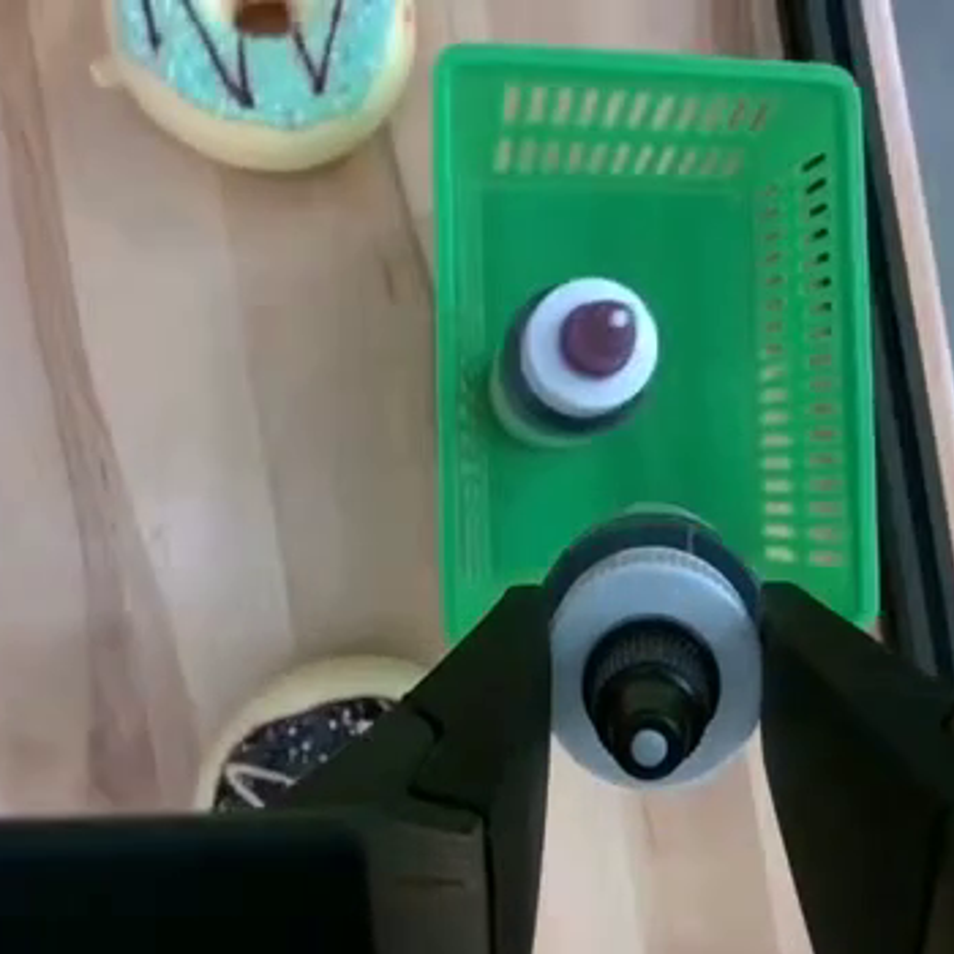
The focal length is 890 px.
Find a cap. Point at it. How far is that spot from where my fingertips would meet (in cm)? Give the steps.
Where the fingertips would meet: pixel (672, 631), depth ≈ 10.9 cm
Cap: pixel (652, 650), depth ≈ 9.7 cm
Forward = object depth - fingertip depth = 9.7 - 10.9 = -1.2 cm
Right of the fingertips ≈ -0.3 cm
Down from the fingertips ≈ 0.0 cm
Distance = √(forward² + right² + down²) = √((-1.2)² + (-0.3)² + 0.0²) = 1.2 cm
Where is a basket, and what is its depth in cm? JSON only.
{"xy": [707, 372], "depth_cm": 28.3}
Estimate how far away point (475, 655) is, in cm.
8.4
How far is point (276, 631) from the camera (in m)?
0.260
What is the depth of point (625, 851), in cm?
27.5
